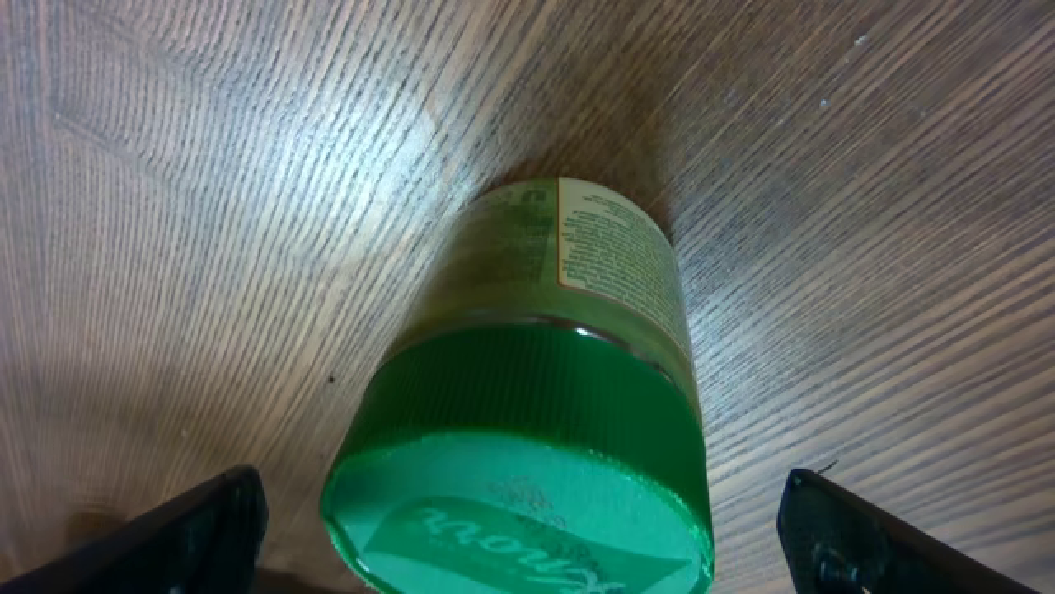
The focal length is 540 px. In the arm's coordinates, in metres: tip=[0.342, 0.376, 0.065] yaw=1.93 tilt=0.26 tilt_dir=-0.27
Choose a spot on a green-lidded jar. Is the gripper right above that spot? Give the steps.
Green-lidded jar: pixel (518, 479)
Where the gripper would land: (521, 492)
Gap right in the picture ~ 0.002 m
Gap up in the picture ~ 0.019 m
Picture right, in the arm's axes = (cos(yaw), sin(yaw)) = (cos(1.93), sin(1.93)) = (-0.352, 0.936)
Picture up, in the arm's axes = (-sin(yaw), cos(yaw)) = (-0.936, -0.352)
Move = gap right * picture right + gap up * picture up = 0.002 * (-0.352, 0.936) + 0.019 * (-0.936, -0.352) = (-0.018, -0.005) m
Target = tip + move = (0.342, 0.376) + (-0.018, -0.005) = (0.324, 0.371) m
Length of the move = sqrt((-0.018)**2 + (-0.005)**2) = 0.019 m
Lined up (within 0.02 m)? 0.019 < 0.02, so yes
